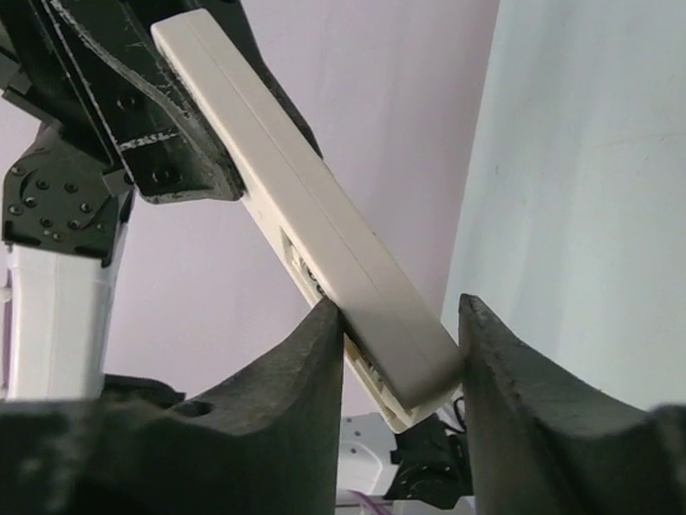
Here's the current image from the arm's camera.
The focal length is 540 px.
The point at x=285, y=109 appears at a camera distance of 17 cm.
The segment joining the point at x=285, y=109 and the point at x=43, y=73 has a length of 18 cm.
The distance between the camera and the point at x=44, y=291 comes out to 35 cm.
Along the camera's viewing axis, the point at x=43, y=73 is 29 cm out.
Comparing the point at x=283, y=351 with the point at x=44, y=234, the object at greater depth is the point at x=44, y=234.
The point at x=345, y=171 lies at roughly 80 cm from the camera.
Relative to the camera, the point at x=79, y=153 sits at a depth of 30 cm.
